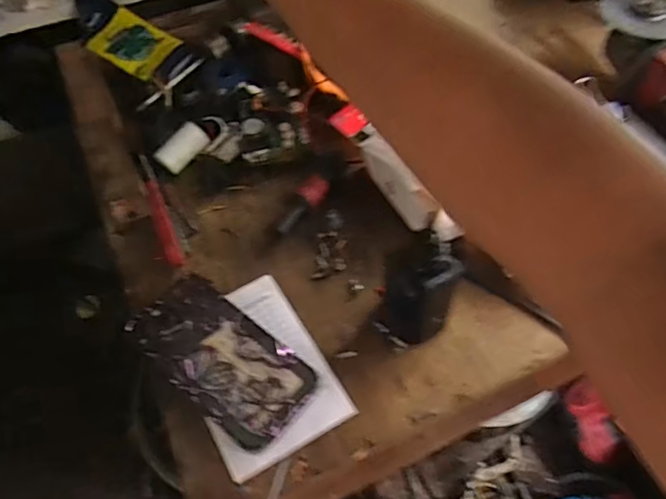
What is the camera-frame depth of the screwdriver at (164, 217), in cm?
53.0
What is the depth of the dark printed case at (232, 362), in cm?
44.4
